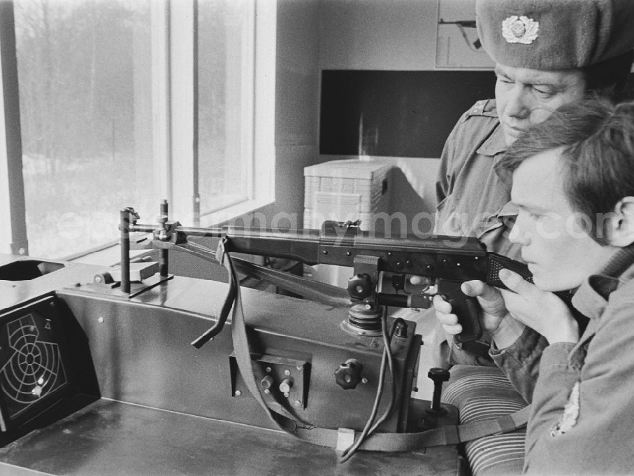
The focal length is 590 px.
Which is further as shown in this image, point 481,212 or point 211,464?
point 481,212

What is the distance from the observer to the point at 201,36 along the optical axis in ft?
10.00

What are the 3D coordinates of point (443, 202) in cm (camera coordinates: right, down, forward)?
(38, -11, 179)

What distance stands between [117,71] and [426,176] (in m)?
2.91

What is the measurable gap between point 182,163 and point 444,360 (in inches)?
72.7

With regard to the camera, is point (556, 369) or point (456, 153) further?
point (456, 153)

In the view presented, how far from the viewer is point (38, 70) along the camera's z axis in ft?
6.54

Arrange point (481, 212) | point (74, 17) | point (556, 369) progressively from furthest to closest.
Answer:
point (74, 17)
point (481, 212)
point (556, 369)

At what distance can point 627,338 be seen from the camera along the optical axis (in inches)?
28.5

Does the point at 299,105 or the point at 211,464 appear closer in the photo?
the point at 211,464

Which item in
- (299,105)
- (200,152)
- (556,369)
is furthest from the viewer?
(299,105)

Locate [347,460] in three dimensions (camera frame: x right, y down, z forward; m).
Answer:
(0.05, 0.37, 0.97)

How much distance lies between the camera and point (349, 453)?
0.96m

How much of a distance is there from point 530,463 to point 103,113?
82.3 inches

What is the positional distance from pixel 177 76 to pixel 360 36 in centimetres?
229

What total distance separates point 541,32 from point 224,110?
2.46m

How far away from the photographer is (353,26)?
15.4ft

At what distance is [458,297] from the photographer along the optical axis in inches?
42.7

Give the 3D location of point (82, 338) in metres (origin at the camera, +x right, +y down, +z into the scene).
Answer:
(-0.45, 0.19, 1.14)

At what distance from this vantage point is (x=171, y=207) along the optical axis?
292 cm

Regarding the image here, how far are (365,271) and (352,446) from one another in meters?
0.29

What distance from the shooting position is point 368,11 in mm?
4674

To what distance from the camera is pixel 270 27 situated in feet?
12.3
